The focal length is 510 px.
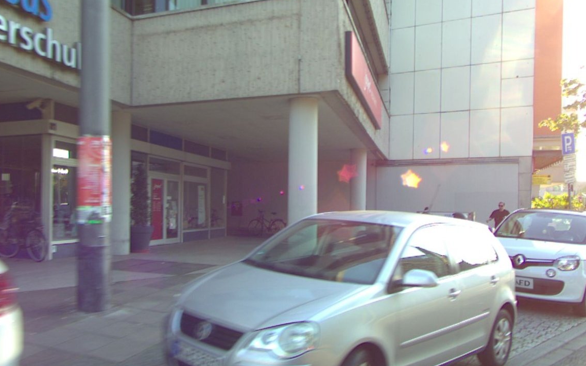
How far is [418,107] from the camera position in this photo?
24.7 metres

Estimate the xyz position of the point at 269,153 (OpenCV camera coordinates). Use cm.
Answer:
(-108, -126, 2277)

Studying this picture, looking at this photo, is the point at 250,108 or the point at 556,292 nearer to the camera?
the point at 556,292

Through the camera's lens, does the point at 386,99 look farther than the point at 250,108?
Yes

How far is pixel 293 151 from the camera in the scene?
11028 mm

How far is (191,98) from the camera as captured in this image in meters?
11.1

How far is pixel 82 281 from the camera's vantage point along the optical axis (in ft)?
19.8

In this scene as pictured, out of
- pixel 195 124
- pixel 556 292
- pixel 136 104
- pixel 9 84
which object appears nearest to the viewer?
pixel 556 292

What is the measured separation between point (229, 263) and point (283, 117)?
30.8 feet

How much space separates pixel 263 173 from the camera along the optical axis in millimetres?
26881

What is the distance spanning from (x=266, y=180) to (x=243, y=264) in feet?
73.8

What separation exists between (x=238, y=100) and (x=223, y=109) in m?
1.05

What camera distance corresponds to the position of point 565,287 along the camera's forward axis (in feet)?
26.7

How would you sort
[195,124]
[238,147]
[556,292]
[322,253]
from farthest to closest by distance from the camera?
[238,147]
[195,124]
[556,292]
[322,253]

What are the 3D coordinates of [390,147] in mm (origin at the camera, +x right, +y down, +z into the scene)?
(4368, -1541, 24666)

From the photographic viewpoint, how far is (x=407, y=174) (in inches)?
963

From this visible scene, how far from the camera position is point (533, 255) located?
8.39 m

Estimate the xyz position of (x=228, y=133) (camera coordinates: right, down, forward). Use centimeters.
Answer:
(-210, -153, 1643)

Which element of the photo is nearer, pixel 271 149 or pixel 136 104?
pixel 136 104

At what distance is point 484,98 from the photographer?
23770 mm

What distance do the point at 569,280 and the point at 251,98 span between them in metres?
6.61

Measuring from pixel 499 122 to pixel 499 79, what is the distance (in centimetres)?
178

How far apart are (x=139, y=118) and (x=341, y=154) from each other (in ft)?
39.5
